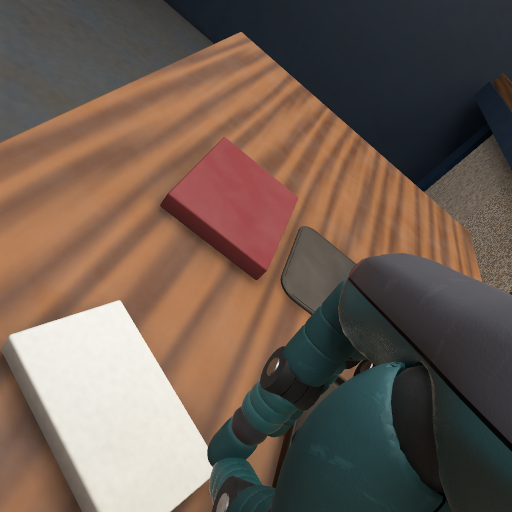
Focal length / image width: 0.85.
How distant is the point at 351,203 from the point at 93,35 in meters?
2.035

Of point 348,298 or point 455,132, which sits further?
point 455,132

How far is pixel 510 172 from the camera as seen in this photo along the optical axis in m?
1.811

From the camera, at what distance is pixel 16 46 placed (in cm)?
175.1

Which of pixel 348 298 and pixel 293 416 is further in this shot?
pixel 293 416

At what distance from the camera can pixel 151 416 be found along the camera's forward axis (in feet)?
0.814

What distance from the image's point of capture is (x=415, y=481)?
0.240ft

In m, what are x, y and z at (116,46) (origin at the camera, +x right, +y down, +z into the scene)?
(-0.700, -1.051, 2.216)

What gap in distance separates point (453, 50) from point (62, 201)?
294.8 cm

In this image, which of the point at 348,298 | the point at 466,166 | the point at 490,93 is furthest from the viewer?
the point at 490,93

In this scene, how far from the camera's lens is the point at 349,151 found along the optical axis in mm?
766

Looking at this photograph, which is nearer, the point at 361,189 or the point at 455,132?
the point at 361,189

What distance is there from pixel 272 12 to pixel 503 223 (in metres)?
2.032

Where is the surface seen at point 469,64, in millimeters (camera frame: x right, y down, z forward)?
(1297, -1163, 2682)

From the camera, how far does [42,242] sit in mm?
295

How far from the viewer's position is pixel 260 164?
0.544 metres

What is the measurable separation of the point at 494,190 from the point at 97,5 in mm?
2186

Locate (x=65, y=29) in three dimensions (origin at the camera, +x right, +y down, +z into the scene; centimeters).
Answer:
(-87.7, -104.3, 203.4)

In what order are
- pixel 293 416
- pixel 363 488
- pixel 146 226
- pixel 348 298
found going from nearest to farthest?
pixel 363 488
pixel 348 298
pixel 293 416
pixel 146 226

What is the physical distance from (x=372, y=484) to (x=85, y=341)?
0.212 meters

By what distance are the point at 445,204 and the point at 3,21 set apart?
2.086 m

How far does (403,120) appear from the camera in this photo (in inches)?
116.44

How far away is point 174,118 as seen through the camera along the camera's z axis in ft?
1.608
